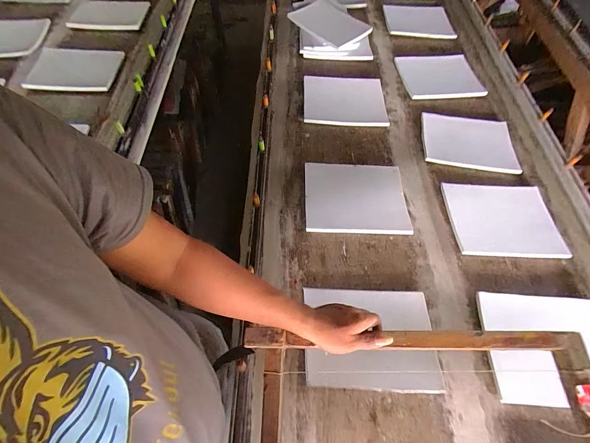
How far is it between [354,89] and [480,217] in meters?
0.560

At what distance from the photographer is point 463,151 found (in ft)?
3.304

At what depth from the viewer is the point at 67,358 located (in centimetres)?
23.7

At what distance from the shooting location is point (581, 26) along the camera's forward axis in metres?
1.143

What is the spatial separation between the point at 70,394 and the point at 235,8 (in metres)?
2.389

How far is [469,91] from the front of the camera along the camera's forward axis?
3.284 ft

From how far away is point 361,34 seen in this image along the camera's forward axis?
1041 millimetres

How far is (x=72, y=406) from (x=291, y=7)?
1205mm

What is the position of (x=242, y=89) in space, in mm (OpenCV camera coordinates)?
(-269, -672, 1556)

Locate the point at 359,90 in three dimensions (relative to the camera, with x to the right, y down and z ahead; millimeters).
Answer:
(214, -436, 1014)

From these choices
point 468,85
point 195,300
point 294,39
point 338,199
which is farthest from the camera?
point 294,39

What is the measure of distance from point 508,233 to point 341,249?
42.9 cm

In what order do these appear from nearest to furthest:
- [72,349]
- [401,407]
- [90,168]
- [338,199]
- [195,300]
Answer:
1. [72,349]
2. [90,168]
3. [195,300]
4. [401,407]
5. [338,199]

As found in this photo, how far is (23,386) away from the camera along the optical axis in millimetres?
210

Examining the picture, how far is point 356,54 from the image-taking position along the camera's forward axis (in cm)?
107.3

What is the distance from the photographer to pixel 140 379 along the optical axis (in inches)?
11.71

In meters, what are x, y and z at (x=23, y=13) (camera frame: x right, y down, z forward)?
(-0.956, -0.732, 1.075)

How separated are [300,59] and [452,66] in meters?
0.526

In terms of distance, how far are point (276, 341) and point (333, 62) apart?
0.967 m

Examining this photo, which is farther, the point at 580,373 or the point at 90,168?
the point at 580,373

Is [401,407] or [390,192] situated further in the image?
[390,192]

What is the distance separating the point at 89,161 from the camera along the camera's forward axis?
28.5 cm
